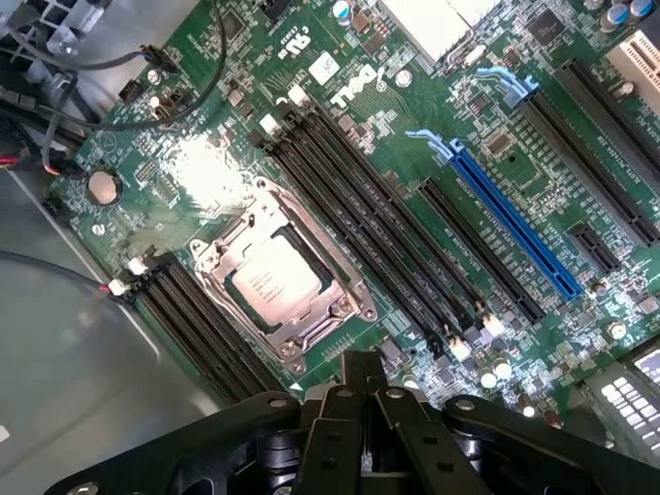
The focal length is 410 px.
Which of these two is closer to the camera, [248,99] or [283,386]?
[248,99]

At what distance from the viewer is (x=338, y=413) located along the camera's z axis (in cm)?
9.7

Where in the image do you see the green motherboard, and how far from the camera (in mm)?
(411,154), 208 mm

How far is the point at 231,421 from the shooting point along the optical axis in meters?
0.094

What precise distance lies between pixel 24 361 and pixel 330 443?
0.180 m

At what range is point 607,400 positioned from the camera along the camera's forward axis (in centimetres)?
18.7

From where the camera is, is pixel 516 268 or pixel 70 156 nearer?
pixel 516 268

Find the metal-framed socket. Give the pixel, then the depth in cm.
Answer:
[279, 284], 22.8 cm

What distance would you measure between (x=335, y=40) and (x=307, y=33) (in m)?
0.016

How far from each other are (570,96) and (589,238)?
0.221 feet

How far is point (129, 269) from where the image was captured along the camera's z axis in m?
0.238

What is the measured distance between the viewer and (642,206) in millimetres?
188

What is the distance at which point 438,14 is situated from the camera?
18.5cm

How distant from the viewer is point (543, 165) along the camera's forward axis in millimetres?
195

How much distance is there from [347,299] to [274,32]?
0.147 metres

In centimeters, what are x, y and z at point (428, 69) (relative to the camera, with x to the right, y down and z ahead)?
(4.9, -9.0, 20.0)

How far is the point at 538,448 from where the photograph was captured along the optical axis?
85mm

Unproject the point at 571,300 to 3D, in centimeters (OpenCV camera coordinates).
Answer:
(11.7, 2.3, 19.4)

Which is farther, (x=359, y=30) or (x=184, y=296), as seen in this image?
(x=184, y=296)
